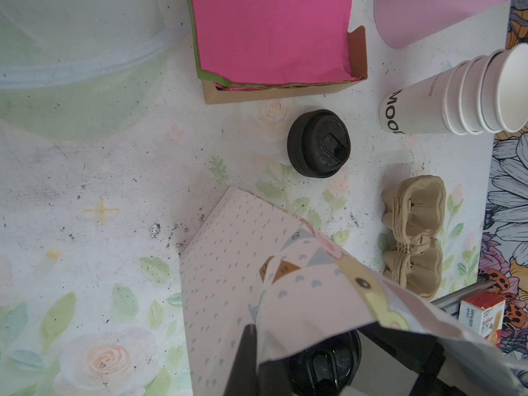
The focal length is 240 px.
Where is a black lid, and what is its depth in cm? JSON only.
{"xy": [319, 143], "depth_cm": 32.1}
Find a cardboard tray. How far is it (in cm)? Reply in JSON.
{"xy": [216, 97], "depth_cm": 27.1}
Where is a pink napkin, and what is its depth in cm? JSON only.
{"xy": [265, 41], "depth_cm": 26.8}
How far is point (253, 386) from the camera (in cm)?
6.5
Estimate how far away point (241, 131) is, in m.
0.315
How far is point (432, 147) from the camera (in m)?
0.475
